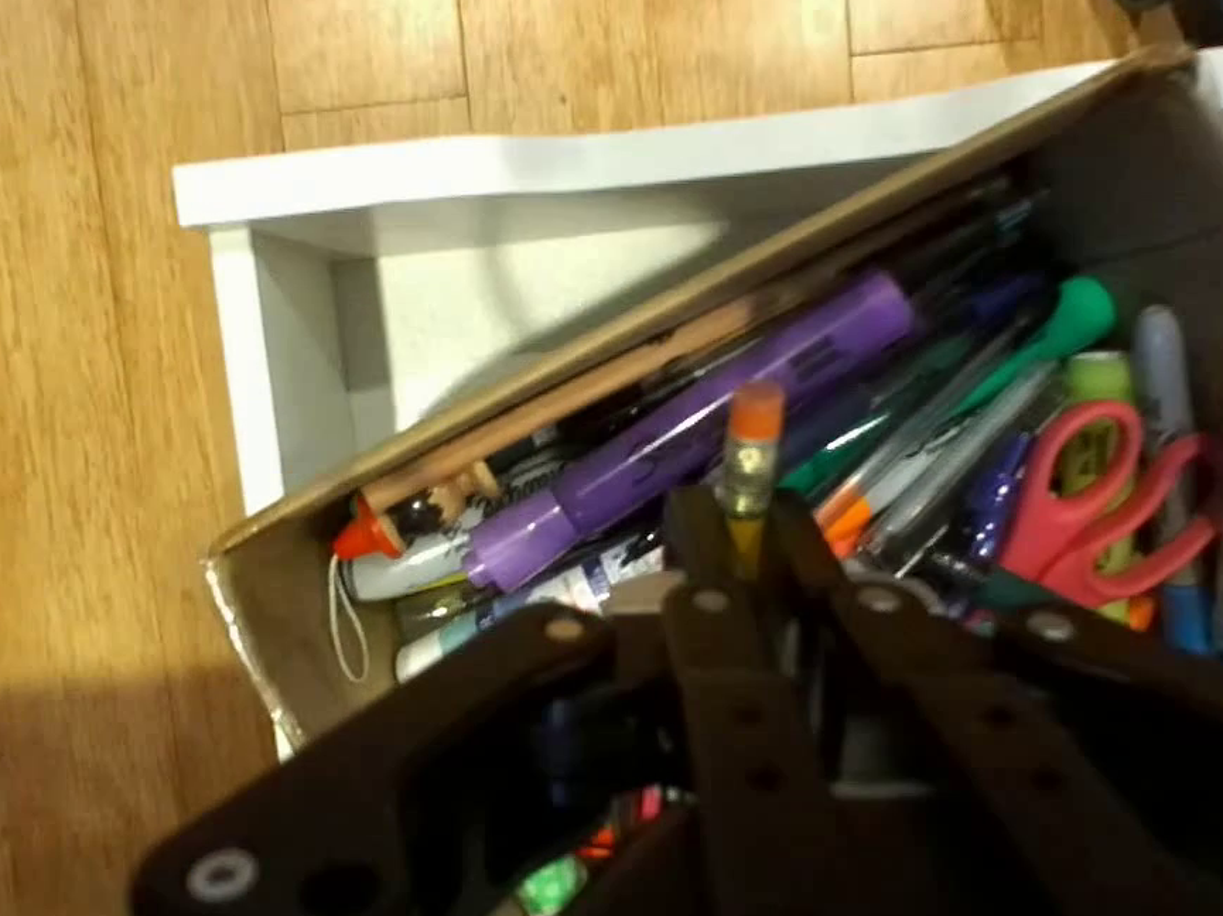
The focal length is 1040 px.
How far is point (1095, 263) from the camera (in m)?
0.272
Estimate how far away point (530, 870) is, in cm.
11.5
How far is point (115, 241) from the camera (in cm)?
76.2
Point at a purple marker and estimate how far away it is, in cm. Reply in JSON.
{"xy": [840, 335], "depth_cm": 23.9}
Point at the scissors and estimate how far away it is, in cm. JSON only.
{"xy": [1066, 526], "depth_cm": 26.3}
